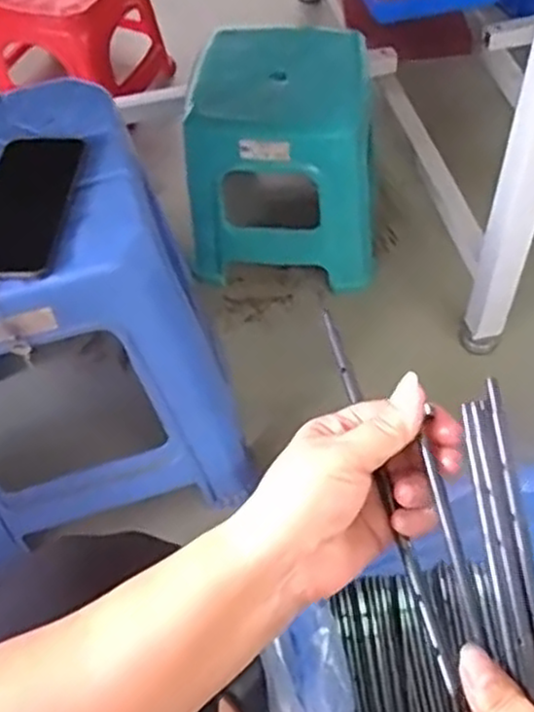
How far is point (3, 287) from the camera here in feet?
1.979

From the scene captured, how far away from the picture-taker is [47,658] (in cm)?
33.8

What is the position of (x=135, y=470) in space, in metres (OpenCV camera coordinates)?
(-0.144, 0.126, 0.810)

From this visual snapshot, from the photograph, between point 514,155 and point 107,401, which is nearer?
point 514,155

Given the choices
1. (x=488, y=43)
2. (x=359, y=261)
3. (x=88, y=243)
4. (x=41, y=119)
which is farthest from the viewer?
(x=488, y=43)

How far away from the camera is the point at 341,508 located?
1.165ft

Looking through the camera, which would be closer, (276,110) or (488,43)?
(276,110)

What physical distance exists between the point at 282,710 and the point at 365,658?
0.126 m

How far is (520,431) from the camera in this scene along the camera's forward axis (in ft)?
3.223

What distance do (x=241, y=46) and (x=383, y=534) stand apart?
82.8 centimetres

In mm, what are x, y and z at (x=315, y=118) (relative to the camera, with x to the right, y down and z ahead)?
(62, -301, 933)

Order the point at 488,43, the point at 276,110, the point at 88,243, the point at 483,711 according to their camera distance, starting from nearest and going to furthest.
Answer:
the point at 483,711 < the point at 88,243 < the point at 276,110 < the point at 488,43

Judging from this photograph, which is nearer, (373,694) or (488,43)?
(373,694)

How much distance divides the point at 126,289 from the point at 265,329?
0.457 meters

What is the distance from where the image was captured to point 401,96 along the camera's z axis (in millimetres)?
1179

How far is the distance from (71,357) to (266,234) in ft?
1.128

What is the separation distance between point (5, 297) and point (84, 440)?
0.383m

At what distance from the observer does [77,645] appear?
338 millimetres

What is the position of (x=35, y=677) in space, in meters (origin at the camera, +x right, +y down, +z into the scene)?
(-0.103, 0.144, 0.330)

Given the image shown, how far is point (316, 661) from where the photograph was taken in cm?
71.6

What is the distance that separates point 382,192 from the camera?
1.232 meters

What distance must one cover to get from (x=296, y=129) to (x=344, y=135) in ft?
0.202

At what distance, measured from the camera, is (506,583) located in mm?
344
